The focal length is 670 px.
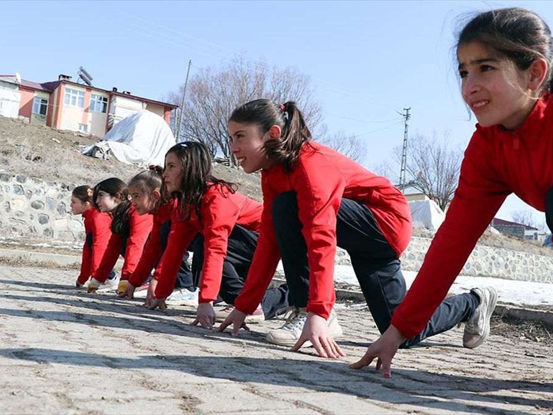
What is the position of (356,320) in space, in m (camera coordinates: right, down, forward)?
(0.69, 0.96, 5.75)

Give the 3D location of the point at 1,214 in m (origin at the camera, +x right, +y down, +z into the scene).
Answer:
(-5.84, 0.16, 14.47)

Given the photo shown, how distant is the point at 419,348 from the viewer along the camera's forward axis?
382cm

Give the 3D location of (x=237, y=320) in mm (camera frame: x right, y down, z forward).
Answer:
(-210, 607, 3641)

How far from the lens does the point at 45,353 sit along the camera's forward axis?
2426mm

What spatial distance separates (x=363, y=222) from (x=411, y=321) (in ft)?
4.31

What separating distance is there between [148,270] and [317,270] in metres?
3.34

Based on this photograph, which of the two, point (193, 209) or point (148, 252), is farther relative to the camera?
point (148, 252)

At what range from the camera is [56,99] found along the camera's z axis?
47.8 meters

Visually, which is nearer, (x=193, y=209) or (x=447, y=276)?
(x=447, y=276)

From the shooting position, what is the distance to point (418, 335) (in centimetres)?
328

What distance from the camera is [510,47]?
2106 mm

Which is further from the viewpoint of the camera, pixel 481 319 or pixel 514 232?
pixel 514 232

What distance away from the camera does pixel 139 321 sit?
13.7ft

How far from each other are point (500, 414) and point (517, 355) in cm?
208

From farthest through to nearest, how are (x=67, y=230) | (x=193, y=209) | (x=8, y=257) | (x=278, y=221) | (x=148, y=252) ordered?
(x=67, y=230) → (x=8, y=257) → (x=148, y=252) → (x=193, y=209) → (x=278, y=221)

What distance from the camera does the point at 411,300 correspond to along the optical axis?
243cm

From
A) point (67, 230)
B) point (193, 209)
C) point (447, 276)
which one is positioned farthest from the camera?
point (67, 230)

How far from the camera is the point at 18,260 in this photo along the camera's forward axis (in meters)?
10.5

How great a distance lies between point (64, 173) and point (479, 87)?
16.4m

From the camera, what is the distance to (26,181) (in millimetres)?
14956

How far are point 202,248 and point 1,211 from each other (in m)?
10.7

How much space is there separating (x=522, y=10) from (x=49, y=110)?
49.8m
